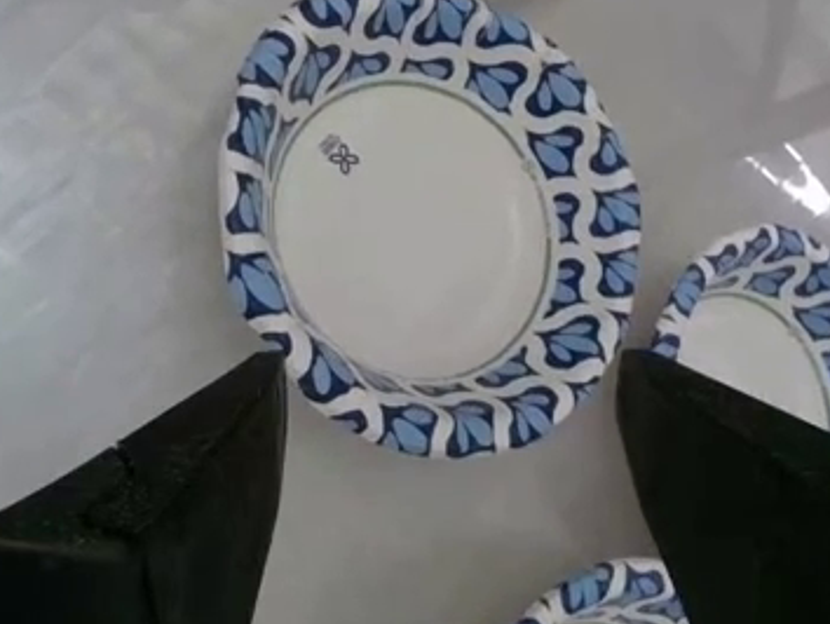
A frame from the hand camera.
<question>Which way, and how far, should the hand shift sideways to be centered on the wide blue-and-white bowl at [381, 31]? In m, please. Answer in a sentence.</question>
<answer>Lining my fingers up with the wide blue-and-white bowl at [381, 31] takes a sideways move of 0.012 meters left.</answer>
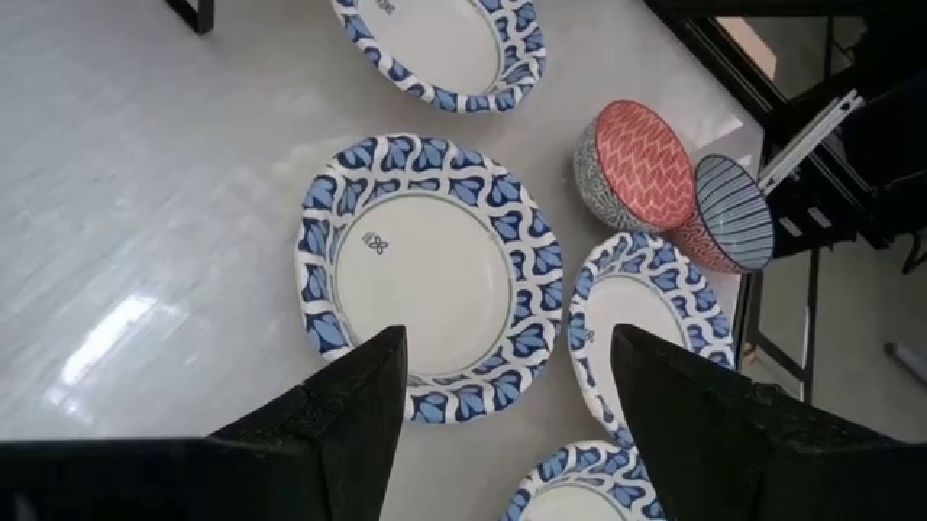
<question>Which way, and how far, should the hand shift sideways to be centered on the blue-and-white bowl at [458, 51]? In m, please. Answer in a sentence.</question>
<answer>Lining my fingers up with the blue-and-white bowl at [458, 51] takes a sideways move of 0.020 meters left.</answer>
